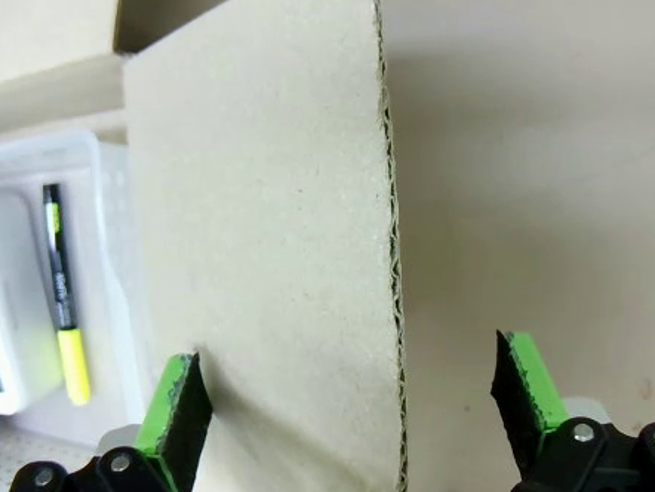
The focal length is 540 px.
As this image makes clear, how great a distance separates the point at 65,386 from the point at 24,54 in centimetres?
22.1

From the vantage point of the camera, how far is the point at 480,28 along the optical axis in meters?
0.230

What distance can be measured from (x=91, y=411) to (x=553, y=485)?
0.312 m

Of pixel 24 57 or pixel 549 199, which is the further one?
pixel 549 199

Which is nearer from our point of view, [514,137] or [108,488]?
[108,488]

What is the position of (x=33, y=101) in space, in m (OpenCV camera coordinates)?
(-0.142, -0.069, 0.227)

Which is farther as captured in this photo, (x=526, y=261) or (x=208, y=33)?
(x=526, y=261)

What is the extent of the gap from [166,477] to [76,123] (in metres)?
0.240

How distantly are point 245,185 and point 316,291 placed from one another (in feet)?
0.104

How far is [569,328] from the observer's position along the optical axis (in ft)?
0.792

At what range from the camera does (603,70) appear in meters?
0.218

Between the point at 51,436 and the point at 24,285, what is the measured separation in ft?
0.409

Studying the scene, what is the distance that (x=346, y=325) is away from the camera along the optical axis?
11.6cm

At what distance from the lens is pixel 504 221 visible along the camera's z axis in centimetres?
24.2

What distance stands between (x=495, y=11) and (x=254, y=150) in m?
0.163

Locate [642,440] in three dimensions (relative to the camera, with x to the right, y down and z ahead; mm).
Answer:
(63, 39, 90)

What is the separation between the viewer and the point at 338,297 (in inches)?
4.59

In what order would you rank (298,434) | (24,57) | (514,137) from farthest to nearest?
1. (514,137)
2. (24,57)
3. (298,434)

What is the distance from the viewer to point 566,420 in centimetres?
10.0

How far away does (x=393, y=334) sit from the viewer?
11.0 cm

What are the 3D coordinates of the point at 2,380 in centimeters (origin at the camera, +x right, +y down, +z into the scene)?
(-19.1, 8.0, 27.2)

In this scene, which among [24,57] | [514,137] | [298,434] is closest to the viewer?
[298,434]

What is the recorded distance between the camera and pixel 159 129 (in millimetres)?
150
